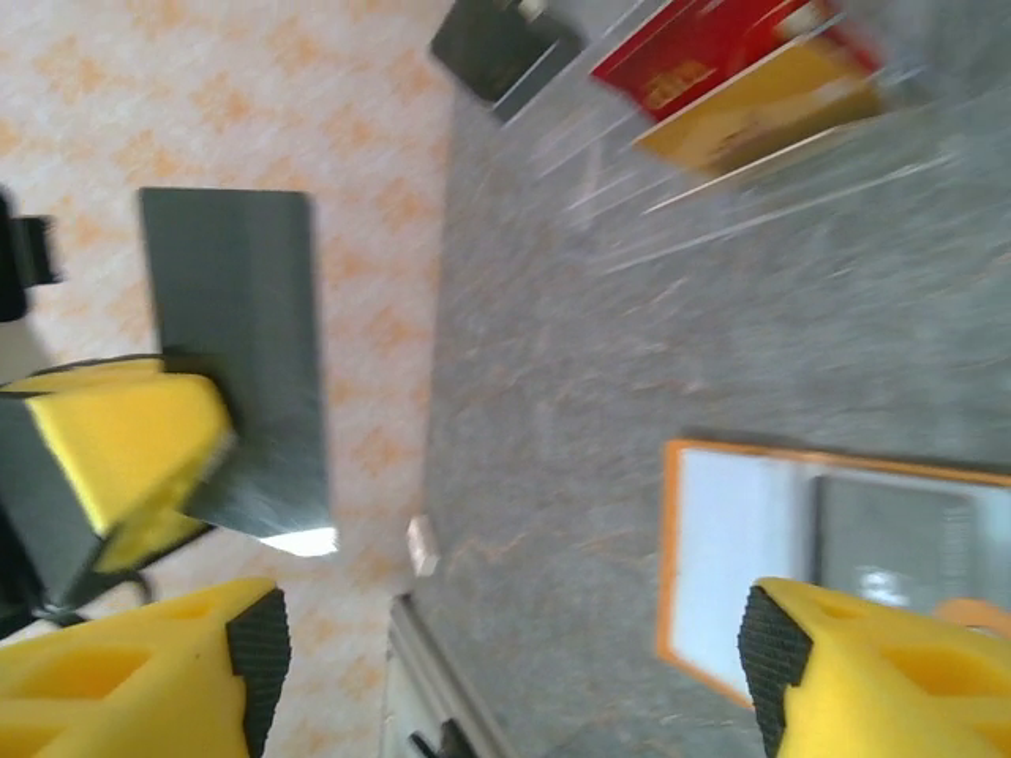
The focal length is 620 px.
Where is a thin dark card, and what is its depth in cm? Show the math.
Position in the image: (239, 363)
Opposite edges: (225, 190), (250, 533)
Span in pixels = √((250 - 225)² + (533 - 190)²) = 344 px
Real span ≈ 8.3 cm
Distance from the camera = focal length × real span / span in pixels = 620 × 8.3 / 344 = 15.0 cm
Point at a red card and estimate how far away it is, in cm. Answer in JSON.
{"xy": [711, 38], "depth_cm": 20.7}
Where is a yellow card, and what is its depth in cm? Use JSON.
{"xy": [759, 103], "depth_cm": 21.5}
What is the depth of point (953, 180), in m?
0.19
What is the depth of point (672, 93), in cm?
23.7
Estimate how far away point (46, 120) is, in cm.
54.0
